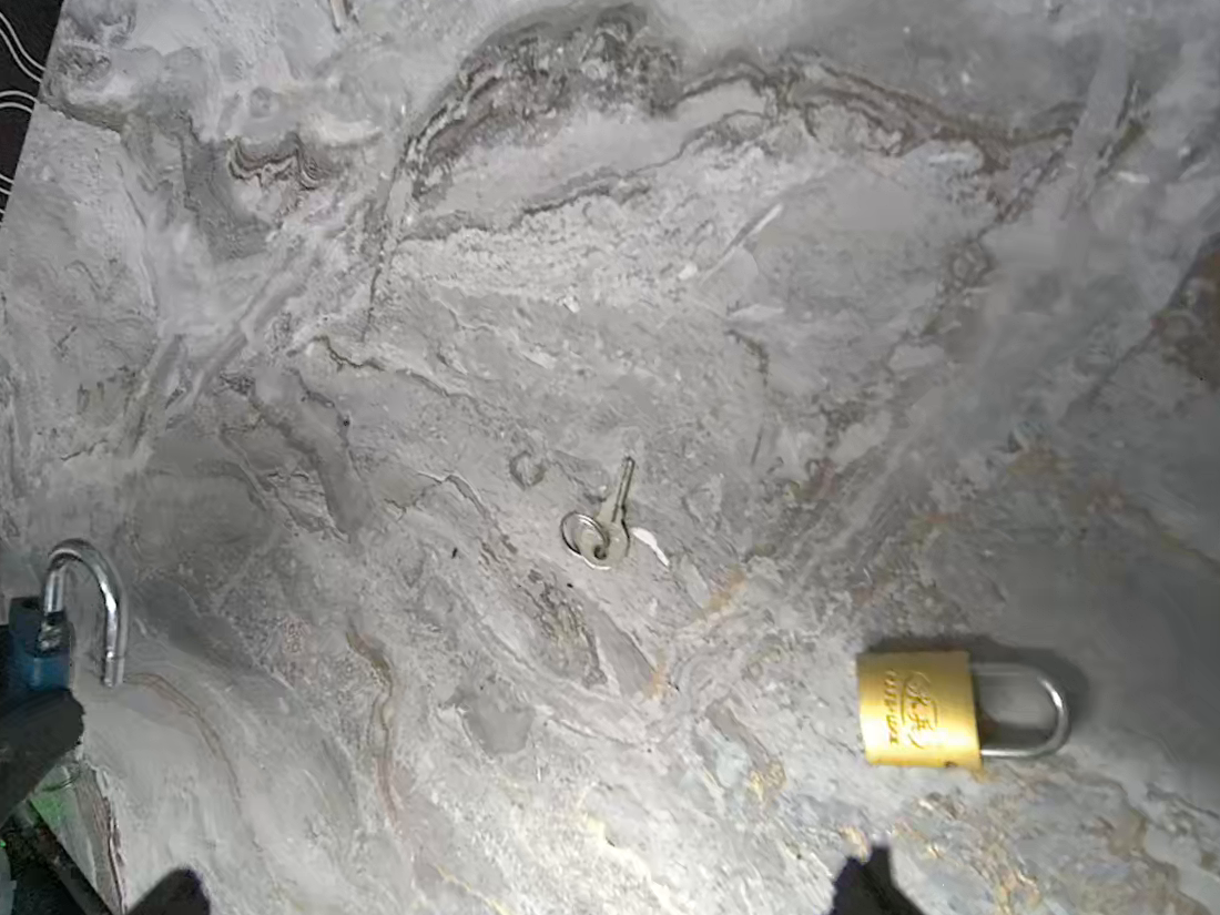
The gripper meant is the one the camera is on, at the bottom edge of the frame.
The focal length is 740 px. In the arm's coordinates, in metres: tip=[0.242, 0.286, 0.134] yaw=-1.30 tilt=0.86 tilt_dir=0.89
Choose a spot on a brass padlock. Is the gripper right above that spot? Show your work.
Brass padlock: at (958, 707)
Going straight down, the gripper lands at: (774, 772)
Gap right in the image: about 0.044 m
Gap up in the image: about 0.018 m
Image right, in the arm's axes = (cos(yaw), sin(yaw)) = (cos(-1.30), sin(-1.30)) = (0.267, -0.964)
Image up, in the arm's axes = (-sin(yaw), cos(yaw)) = (0.964, 0.267)
Move = gap right * image right + gap up * image up = 0.044 * (0.267, -0.964) + 0.018 * (0.964, 0.267) = (0.029, -0.038) m
Goal = tip + move = (0.242, 0.286) + (0.029, -0.038) = (0.271, 0.248) m
Length of the move = sqrt(0.029^2 + (-0.038)^2) = 0.048 m
Lined up (within 0.02 m)? 0.048 >= 0.02, so no
